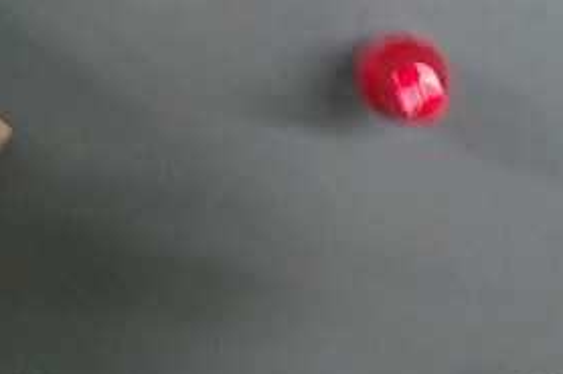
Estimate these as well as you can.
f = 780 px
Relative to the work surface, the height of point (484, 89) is 0 millimetres.
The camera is 569 millimetres above the work surface.
